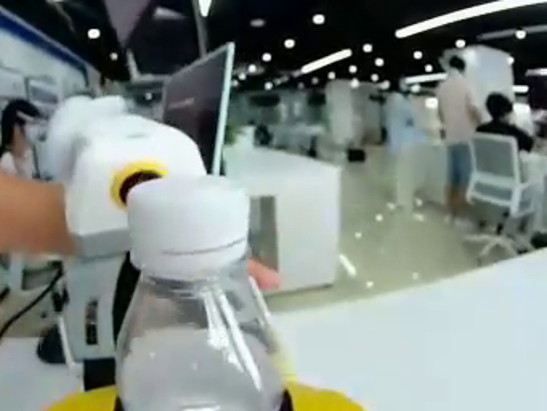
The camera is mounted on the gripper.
Please report the distance between the lens and point <268, 193>. I need it in feet. Return JSON. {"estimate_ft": 6.0}
From the viewpoint of this shot, is point <268, 48> under 30 feet away? Return JSON. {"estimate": true}
Is point <273, 262> more remote from the camera than point <196, 256>? Return JSON. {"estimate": true}
I want to know how far point <292, 132> is from the camera. I need it in feet. Return JSON. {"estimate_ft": 16.2}
From where this photo was taken, how far away is point <124, 227> in feet? Return JSON. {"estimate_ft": 0.5}
Would you say point <384, 350> lies more than 2 feet from where the camera is? Return JSON. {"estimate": false}
